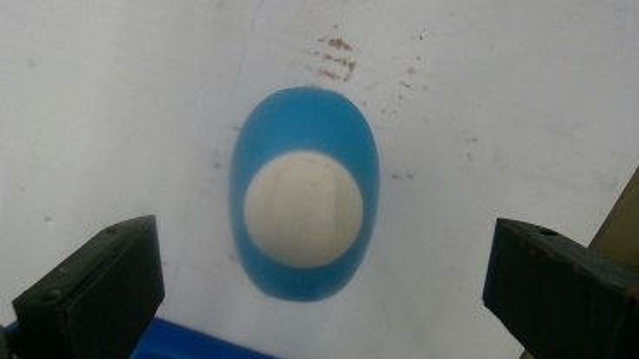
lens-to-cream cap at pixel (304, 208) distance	0.10m
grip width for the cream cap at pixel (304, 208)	0.03m
